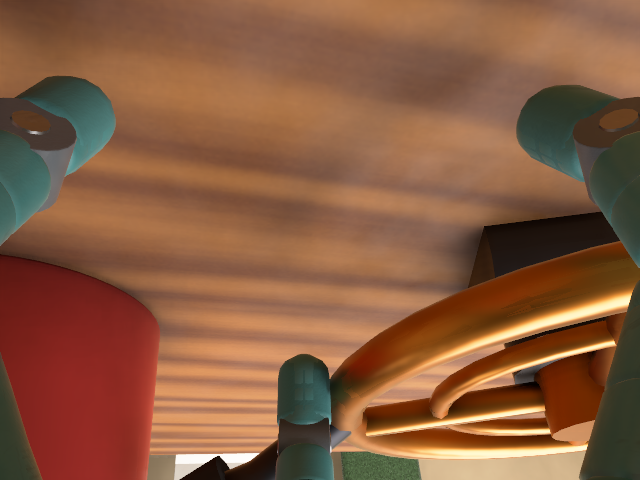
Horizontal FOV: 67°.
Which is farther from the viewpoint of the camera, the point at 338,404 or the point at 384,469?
the point at 384,469

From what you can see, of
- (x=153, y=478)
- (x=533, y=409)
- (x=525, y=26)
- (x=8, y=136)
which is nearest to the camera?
(x=8, y=136)

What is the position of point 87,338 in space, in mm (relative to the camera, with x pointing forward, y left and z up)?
(195, 94, -40)

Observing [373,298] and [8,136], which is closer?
[8,136]

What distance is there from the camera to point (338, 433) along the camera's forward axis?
187 millimetres

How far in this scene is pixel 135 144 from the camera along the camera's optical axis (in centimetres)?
14.9

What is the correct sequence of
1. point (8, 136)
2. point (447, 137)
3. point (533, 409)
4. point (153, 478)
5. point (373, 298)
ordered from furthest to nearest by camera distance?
point (153, 478) > point (373, 298) > point (533, 409) > point (447, 137) > point (8, 136)

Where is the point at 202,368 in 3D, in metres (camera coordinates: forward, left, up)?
(0.312, 0.076, -0.083)

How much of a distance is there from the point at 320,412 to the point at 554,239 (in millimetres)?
113

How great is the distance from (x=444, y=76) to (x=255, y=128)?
5.7 cm

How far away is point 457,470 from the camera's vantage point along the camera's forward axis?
2319mm

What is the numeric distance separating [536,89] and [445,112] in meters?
0.026

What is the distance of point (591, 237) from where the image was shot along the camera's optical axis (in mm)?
190

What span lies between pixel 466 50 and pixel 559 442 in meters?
0.228

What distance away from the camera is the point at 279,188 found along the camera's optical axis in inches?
6.70

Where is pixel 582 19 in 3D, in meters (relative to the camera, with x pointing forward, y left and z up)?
(0.123, -0.067, 0.056)

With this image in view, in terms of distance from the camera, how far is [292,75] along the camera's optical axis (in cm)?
13.2

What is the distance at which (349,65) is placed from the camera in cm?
13.0

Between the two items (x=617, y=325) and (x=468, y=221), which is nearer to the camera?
(x=617, y=325)

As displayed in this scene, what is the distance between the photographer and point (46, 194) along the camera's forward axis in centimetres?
9.0

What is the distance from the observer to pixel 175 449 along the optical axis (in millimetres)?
502

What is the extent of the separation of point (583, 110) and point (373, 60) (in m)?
0.054

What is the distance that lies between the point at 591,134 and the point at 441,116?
0.193 ft
